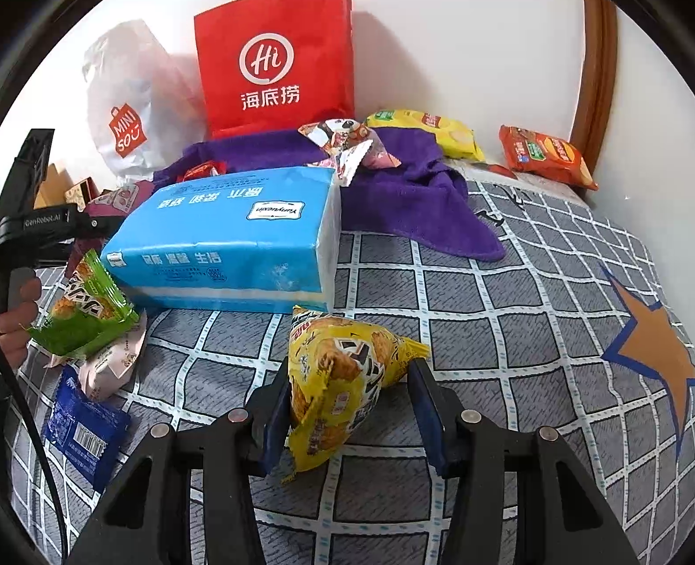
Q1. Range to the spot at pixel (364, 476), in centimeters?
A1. That's 9.1 cm.

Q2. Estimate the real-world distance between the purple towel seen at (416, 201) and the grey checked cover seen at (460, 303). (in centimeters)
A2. approx 7.8 cm

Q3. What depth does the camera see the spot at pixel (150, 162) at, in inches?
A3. Roughly 13.9 in.

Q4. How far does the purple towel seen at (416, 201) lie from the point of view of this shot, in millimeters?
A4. About 184 mm.

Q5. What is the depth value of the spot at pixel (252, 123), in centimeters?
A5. It's roughly 34.9 cm from the lens.

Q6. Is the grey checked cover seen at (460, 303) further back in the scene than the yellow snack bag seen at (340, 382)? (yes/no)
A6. yes

